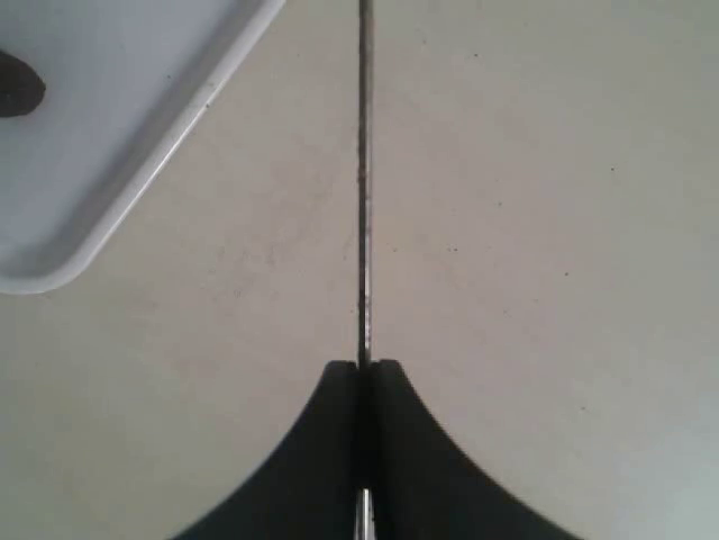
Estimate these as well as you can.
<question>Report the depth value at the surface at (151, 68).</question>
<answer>23.2 cm</answer>
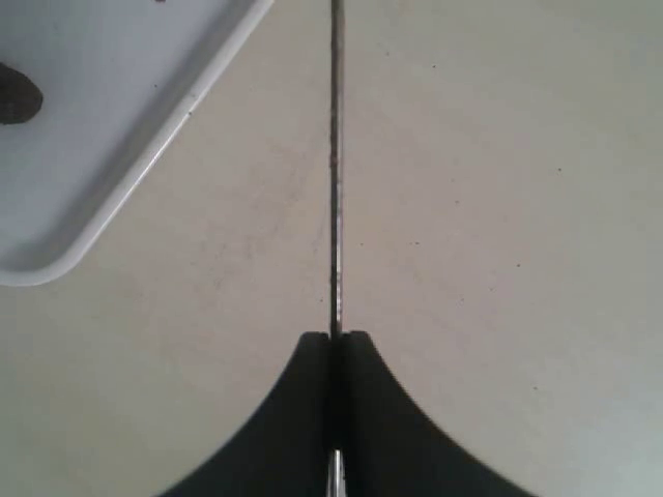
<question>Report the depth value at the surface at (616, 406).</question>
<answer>24.9 cm</answer>
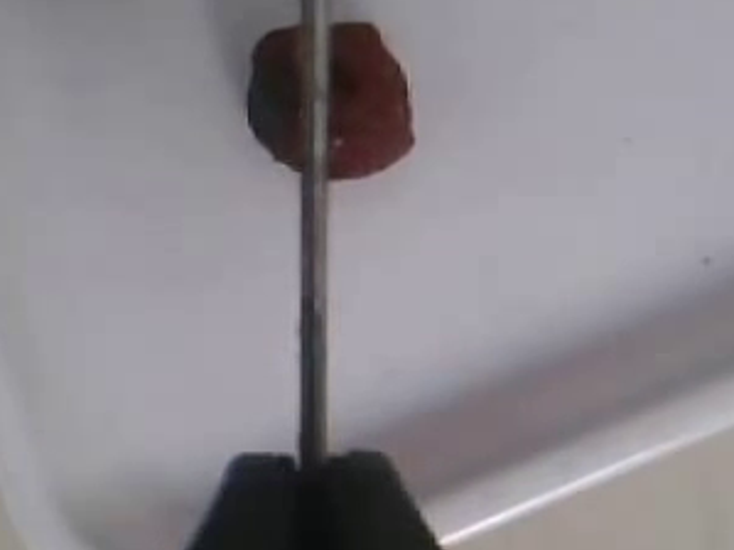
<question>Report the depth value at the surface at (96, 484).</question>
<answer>18.7 cm</answer>
